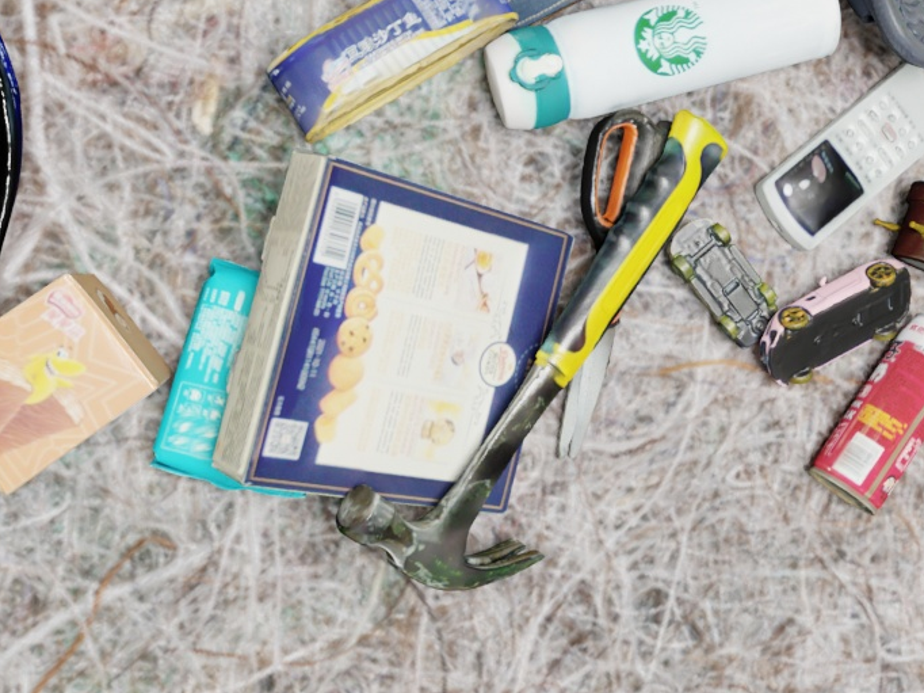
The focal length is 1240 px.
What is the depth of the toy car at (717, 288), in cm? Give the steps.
Edges: (681, 225), (764, 328)
Real span parallel to the image plane ~ 8.6 cm
Span in the image = sqrt((764 - 681)**2 + (328 - 225)**2) = 132 px
Distance from the camera = focal length * real span / span in the image = 1240 * 8.6 / 132 = 80.8 cm
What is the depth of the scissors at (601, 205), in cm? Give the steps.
Edges: (645, 114), (557, 455)
Real span parallel to the image plane ~ 22.7 cm
Span in the image = sqrt((645 - 557)**2 + (455 - 114)**2) = 352 px
Distance from the camera = focal length * real span / span in the image = 1240 * 22.7 / 352 = 80.0 cm
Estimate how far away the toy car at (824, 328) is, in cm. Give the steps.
Edges: (759, 361), (911, 279)
Real span parallel to the image plane ~ 11.4 cm
Span in the image = sqrt((911 - 759)**2 + (361 - 279)**2) = 173 px
Distance from the camera = focal length * real span / span in the image = 1240 * 11.4 / 173 = 81.7 cm
